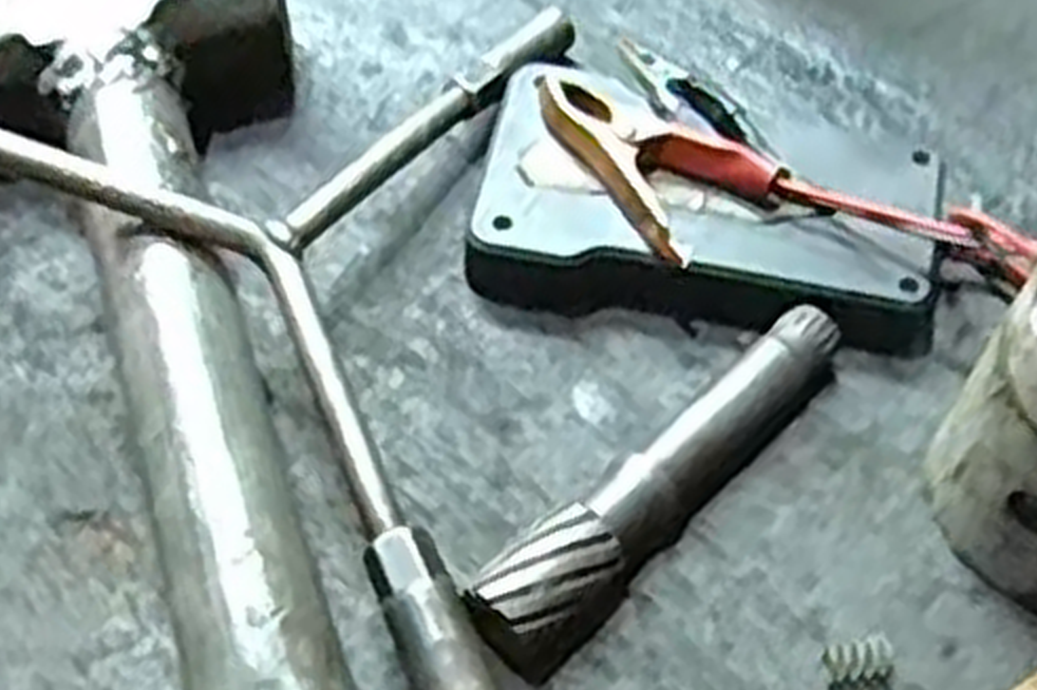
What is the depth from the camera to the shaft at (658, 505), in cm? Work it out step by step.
Edges: (488, 646), (823, 310)
Physical span across the line of sight ~ 11.3 cm
Span in pixels = sqrt((823 - 488)**2 + (646 - 310)**2) = 474 px
Focal length ~ 1390 px
Depth = focal length * physical span / span in pixels = 1390 * 11.3 / 474 = 33.1 cm
